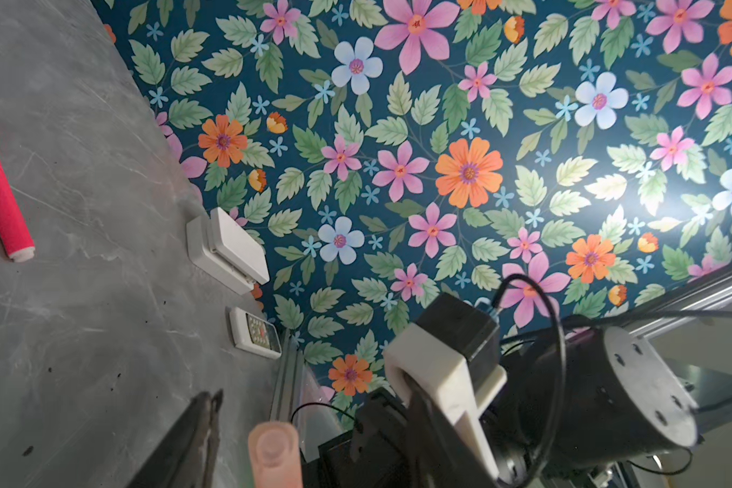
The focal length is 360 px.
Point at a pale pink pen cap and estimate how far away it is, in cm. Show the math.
Position in the image: (273, 438)
Opposite edges: (253, 476), (300, 471)
Span in pixels = √((300 − 253)² + (476 − 471)²) = 47 px
Actual span ≈ 1.4 cm
Distance = focal length × actual span / span in pixels = 360 × 1.4 / 47 = 10.7 cm
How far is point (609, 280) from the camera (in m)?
0.685
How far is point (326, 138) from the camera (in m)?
0.656
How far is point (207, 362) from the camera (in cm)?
42.6
